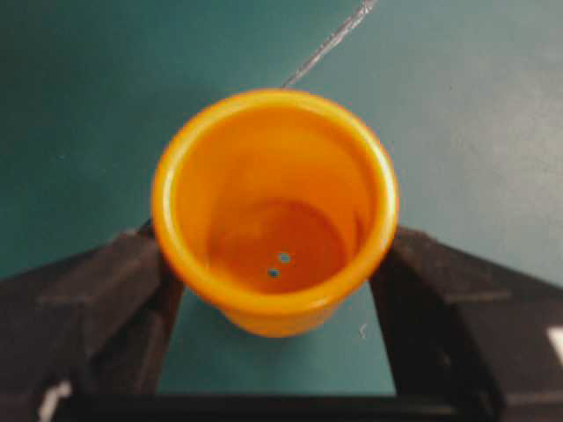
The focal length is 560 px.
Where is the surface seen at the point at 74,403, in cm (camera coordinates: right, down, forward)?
(-3.2, 3.2, 9.1)

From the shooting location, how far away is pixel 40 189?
0.661 feet

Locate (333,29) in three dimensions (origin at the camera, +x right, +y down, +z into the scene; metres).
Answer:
(0.026, -0.073, 0.229)

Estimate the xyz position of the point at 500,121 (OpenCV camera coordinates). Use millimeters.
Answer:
(85, -32, 207)

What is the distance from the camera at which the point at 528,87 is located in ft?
0.701

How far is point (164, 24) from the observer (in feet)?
0.766

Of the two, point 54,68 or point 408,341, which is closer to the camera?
point 408,341

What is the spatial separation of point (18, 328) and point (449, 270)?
0.079m

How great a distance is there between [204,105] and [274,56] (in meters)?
0.035

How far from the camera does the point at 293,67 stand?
22.1cm

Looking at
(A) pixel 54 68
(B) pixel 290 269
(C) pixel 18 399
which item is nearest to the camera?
(C) pixel 18 399

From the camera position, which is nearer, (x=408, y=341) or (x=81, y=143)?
(x=408, y=341)

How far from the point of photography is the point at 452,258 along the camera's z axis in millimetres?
118

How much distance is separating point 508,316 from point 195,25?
18.4 centimetres

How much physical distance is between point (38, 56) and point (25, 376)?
17.5 cm

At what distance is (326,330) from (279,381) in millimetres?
22

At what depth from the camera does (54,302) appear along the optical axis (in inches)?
3.72

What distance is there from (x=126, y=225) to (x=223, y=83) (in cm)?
6.8

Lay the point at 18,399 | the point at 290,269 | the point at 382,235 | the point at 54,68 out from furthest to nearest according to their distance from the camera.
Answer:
the point at 54,68 → the point at 290,269 → the point at 382,235 → the point at 18,399

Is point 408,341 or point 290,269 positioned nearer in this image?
point 408,341

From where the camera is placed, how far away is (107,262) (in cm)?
11.6

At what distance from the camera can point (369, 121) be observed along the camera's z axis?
0.209 m

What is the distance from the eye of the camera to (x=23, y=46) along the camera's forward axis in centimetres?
23.2
